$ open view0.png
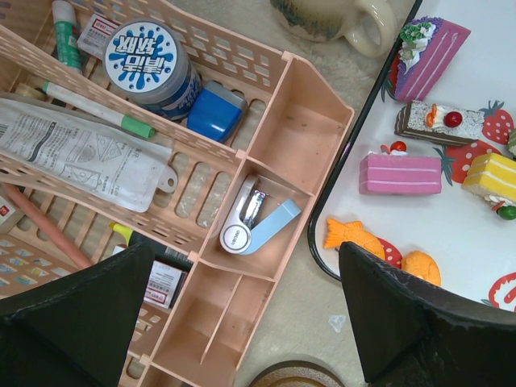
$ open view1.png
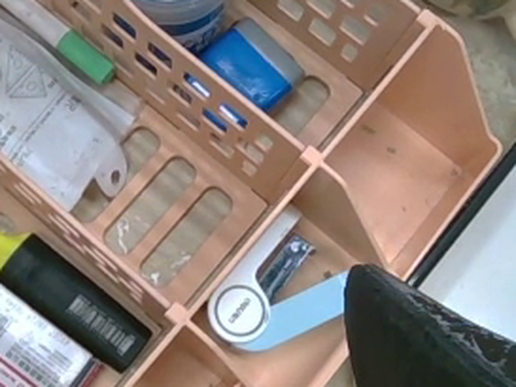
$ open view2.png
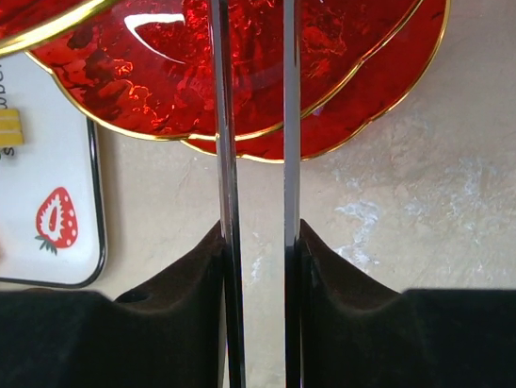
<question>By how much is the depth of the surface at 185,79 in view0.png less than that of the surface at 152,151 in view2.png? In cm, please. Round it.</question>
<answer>5 centimeters</answer>
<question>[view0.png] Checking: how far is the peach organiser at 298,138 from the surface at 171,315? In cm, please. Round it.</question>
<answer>20 centimeters</answer>
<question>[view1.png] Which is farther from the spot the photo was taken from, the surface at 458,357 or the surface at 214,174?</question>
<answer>The surface at 214,174</answer>
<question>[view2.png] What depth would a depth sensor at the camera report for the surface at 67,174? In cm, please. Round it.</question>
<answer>34 centimeters</answer>
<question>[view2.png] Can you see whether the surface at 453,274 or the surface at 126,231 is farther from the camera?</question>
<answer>The surface at 126,231</answer>
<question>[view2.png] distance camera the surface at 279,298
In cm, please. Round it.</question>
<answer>32 centimeters</answer>
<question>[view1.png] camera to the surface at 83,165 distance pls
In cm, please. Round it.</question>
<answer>34 centimeters</answer>
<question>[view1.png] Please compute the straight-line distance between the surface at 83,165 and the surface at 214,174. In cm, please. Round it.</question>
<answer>7 centimeters</answer>
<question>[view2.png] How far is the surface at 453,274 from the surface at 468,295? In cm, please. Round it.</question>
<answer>28 centimeters</answer>
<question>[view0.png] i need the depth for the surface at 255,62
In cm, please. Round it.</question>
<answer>26 centimeters</answer>
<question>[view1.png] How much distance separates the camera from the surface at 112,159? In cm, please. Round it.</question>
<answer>35 centimeters</answer>
